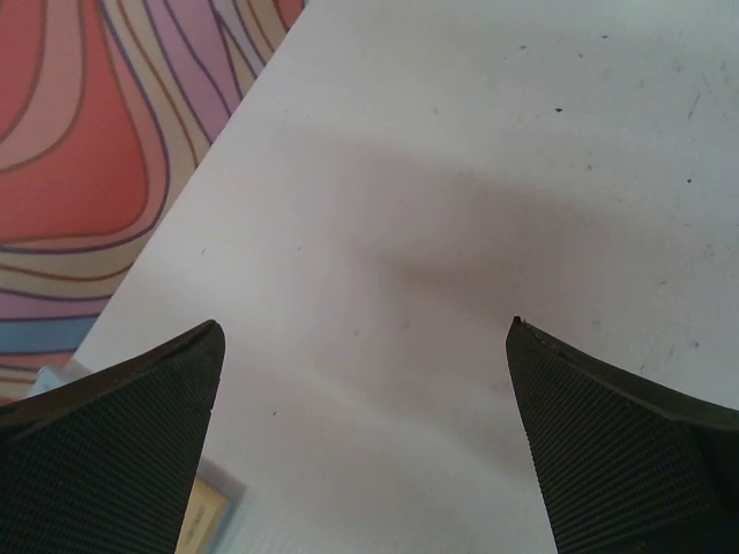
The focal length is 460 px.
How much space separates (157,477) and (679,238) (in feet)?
0.707

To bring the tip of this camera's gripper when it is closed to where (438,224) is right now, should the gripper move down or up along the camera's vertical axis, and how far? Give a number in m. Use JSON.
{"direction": "up", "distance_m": 0.045}

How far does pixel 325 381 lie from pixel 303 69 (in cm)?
21.9

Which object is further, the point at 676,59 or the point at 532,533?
the point at 676,59

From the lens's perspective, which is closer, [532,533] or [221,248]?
[532,533]

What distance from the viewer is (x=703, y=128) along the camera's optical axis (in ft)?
0.688

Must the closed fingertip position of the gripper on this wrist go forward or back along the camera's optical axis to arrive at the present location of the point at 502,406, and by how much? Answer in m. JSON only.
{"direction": "forward", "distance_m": 0.047}

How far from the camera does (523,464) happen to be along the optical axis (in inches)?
7.32

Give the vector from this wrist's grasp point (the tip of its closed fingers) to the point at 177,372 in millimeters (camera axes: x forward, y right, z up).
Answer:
(-37, -46, -6)

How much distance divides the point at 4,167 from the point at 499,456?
0.328 m

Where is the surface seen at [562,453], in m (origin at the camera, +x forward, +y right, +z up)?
(0.107, 0.046, -0.042)

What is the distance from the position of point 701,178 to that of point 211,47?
0.347m

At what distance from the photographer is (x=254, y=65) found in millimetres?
400

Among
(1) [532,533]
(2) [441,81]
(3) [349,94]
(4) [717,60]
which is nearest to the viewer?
(1) [532,533]

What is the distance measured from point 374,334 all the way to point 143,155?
24.7cm

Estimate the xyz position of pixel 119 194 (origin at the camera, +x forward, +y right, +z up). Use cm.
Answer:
(34.4, -19.1, 6.3)

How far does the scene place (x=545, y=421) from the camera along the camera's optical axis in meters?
0.117

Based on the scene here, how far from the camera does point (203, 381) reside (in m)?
0.131

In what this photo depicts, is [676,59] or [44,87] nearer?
[676,59]

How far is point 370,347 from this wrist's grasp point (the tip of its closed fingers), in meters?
0.079

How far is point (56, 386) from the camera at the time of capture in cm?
29.2

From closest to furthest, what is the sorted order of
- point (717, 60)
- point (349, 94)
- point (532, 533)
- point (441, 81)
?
point (532, 533), point (717, 60), point (441, 81), point (349, 94)

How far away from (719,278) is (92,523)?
0.225 meters

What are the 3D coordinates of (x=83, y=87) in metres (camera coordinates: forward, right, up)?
(0.297, -0.189, 0.125)

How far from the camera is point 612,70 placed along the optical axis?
0.236 meters

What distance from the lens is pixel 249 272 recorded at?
0.883 ft

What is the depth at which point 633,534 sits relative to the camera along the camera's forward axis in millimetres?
81
